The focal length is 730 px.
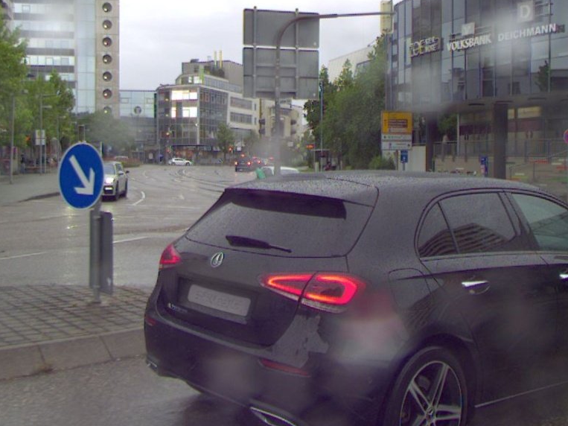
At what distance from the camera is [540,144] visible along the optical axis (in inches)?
1760

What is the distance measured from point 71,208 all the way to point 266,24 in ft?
49.9

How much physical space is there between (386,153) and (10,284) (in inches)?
2184

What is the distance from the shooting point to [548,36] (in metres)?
32.3

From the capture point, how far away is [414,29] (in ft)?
179

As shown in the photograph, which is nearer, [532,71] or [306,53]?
[306,53]

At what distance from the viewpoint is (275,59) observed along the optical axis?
20.9m

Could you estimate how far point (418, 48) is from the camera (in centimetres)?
4583

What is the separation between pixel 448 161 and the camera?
50.1 m

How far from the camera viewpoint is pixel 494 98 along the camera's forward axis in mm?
44140

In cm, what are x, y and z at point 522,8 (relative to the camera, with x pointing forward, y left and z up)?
(3743, -1208, 1001)

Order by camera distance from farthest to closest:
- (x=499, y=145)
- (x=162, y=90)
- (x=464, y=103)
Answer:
1. (x=464, y=103)
2. (x=499, y=145)
3. (x=162, y=90)

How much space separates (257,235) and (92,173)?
12.5ft

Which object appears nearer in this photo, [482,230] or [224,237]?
[224,237]

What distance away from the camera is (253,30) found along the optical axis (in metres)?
20.6

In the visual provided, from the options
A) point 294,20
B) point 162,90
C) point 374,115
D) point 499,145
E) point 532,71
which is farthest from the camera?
point 374,115

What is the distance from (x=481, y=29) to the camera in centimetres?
3991

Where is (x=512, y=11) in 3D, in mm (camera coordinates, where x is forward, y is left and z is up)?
(37932, -11732, 10006)

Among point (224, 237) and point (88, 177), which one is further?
point (88, 177)

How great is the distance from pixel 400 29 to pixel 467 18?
27.3 ft

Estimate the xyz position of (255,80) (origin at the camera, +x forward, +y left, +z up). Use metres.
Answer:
(20.79, 0.83, 3.66)

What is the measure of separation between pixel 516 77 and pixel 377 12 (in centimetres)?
1294

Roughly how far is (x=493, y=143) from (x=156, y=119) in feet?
132
